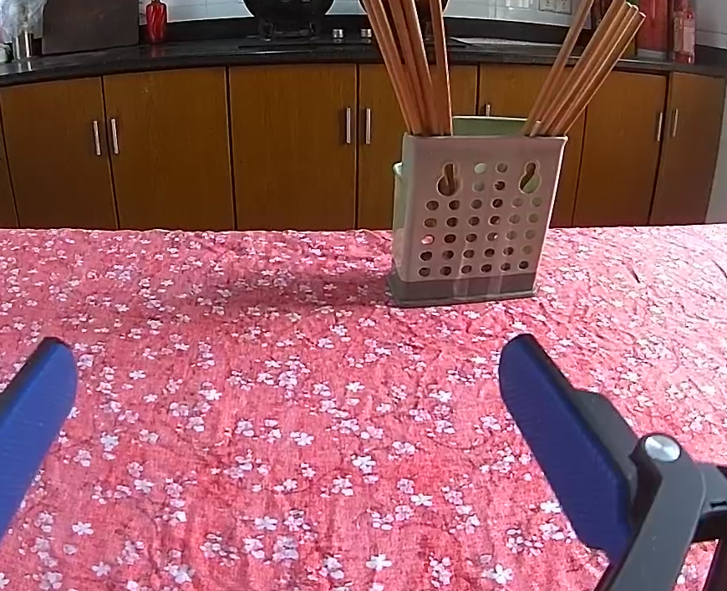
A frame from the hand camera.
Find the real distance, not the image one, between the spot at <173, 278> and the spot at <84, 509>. 25.7 centimeters.
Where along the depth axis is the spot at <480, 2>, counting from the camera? 183.3 centimeters.
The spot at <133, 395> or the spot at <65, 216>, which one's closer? The spot at <133, 395>.
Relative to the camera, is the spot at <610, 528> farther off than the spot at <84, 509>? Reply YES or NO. NO.
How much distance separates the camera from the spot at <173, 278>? 44.3 centimeters.
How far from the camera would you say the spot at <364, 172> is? 154.4 centimeters.
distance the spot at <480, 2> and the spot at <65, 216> 179.9 centimeters.
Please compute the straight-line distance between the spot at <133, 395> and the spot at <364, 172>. 132.4 centimeters.
